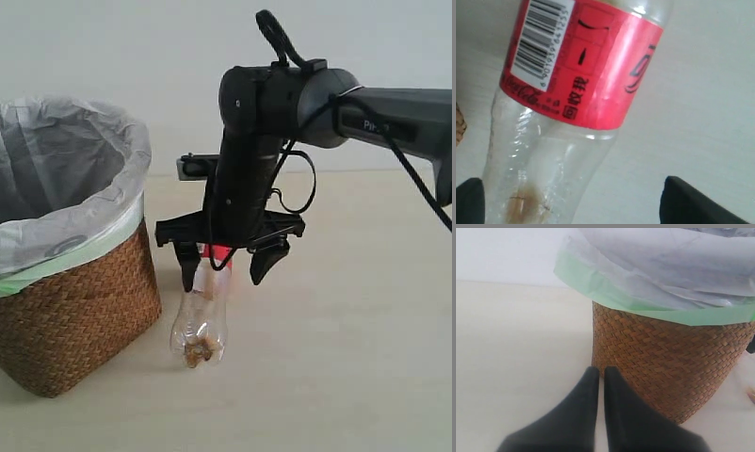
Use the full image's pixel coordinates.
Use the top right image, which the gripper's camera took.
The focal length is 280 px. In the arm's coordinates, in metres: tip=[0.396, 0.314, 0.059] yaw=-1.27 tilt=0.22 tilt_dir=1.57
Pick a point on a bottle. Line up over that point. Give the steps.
Bottle: pixel (558, 112)
Where the gripper would land: (589, 151)
Offset right in the picture ≈ -0.006 m
Offset up in the picture ≈ 0.038 m
Picture right, in the arm's axes = (cos(yaw), sin(yaw)) = (cos(-1.27), sin(-1.27)) = (0.296, -0.955)
Picture up, in the arm's axes = (-sin(yaw), cos(yaw)) = (0.955, 0.296)
Move = offset right × picture right + offset up × picture up = -0.006 × (0.296, -0.955) + 0.038 × (0.955, 0.296) = (0.035, 0.017) m
Goal = tip + move = (0.396, 0.314) + (0.035, 0.017) = (0.431, 0.331) m
Distance to move = √(0.035² + 0.017²) = 0.039 m
Lined up already (within 0.02 m)? 0.039 ≥ 0.02, so no
